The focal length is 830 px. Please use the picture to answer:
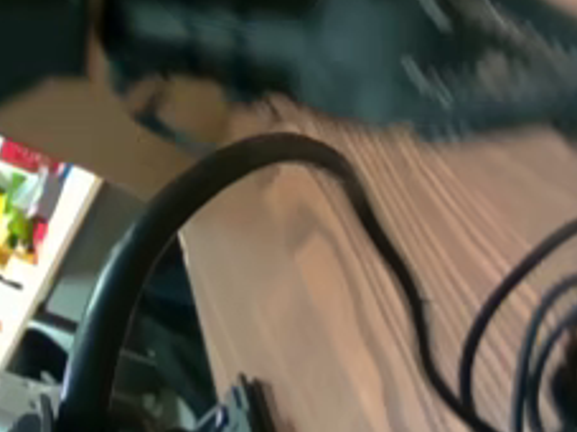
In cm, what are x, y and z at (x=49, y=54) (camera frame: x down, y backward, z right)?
(-6.6, -32.5, -9.7)

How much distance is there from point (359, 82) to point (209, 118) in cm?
70.9

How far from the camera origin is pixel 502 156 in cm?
53.6

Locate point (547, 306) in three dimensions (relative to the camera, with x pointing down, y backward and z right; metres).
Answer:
(0.044, -0.462, 0.126)

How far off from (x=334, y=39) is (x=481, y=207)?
0.876 feet

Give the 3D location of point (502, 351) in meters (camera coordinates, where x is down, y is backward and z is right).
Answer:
(0.070, -0.479, 0.107)

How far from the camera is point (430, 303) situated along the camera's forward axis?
1.778 feet

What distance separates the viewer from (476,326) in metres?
0.495

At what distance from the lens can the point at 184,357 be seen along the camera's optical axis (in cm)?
216.4

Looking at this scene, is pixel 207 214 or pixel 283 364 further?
pixel 207 214

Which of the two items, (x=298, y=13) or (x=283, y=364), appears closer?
(x=298, y=13)

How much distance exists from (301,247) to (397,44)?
45.4cm

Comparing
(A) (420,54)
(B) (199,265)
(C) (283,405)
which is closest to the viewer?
(A) (420,54)

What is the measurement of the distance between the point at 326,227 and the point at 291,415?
0.151 m

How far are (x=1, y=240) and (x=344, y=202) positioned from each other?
1.872m

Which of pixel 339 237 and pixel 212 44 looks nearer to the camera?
pixel 212 44

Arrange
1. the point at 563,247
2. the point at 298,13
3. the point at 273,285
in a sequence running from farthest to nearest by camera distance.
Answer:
1. the point at 273,285
2. the point at 563,247
3. the point at 298,13

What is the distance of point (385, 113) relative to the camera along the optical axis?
27.5cm

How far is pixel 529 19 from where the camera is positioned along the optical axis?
0.269 meters

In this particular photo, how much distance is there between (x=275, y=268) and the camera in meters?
0.745

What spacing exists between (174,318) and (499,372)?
186.8 cm

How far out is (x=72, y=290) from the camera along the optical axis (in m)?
2.389

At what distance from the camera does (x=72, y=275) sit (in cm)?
237.1
